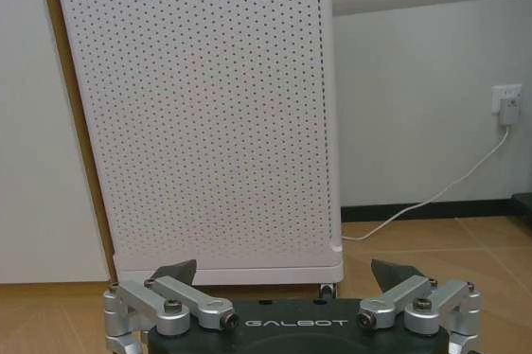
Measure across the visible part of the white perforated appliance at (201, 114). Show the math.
Physical span ≈ 53.6 cm
Edge pixels: (87, 120), (335, 109)
Span in the image = √((335 - 87)² + (120 - 109)²) = 248 px
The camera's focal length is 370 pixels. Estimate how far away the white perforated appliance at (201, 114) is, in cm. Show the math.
Depth = focal length × physical span / span in the image = 370 × 53.6 / 248 = 80.0 cm
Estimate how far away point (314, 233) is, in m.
0.824
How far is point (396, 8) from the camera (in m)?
1.116
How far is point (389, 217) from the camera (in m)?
1.298
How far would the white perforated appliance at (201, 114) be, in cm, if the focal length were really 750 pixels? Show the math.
Depth = focal length × physical span / span in the image = 750 × 53.6 / 248 = 162.1 cm
